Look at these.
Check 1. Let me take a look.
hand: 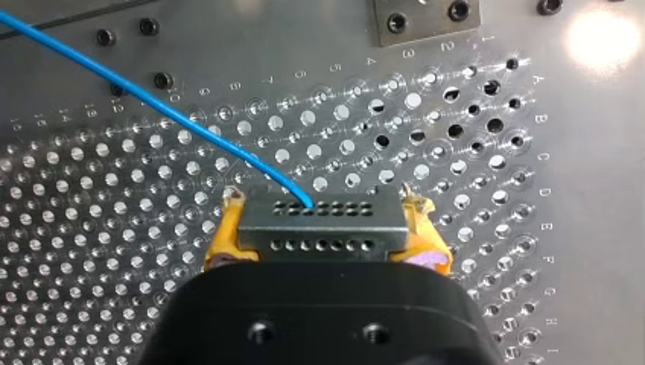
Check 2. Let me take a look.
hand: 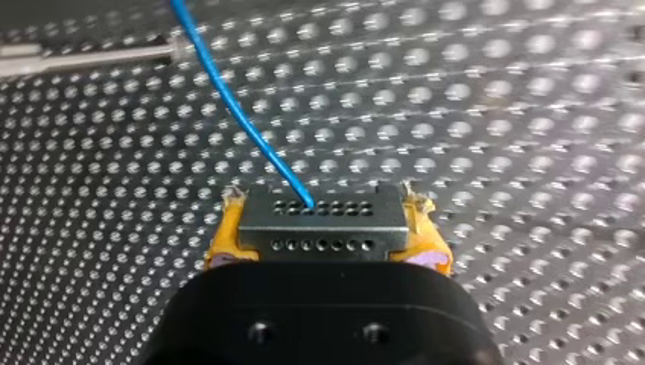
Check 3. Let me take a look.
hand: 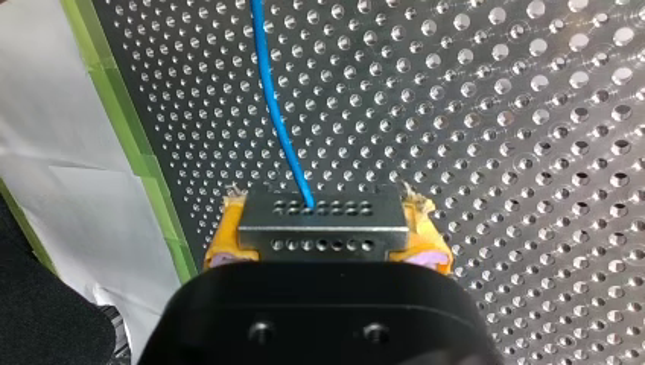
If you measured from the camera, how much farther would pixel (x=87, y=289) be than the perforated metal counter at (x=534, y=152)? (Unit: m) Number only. 0.489
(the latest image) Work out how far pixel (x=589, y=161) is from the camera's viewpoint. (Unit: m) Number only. 0.267
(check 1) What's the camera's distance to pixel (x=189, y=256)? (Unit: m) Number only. 0.313
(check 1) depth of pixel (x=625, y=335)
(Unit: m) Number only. 0.289
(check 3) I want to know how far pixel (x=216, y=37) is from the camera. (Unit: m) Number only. 0.365
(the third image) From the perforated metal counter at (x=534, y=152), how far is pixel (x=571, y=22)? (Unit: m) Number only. 0.076
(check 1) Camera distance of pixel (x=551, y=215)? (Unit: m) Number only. 0.275
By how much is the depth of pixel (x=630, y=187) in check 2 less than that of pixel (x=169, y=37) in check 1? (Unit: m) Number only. 0.038
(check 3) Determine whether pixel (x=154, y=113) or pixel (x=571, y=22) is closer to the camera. pixel (x=571, y=22)
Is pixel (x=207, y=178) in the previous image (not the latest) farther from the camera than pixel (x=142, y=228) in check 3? No
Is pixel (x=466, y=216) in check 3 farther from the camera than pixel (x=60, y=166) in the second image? No
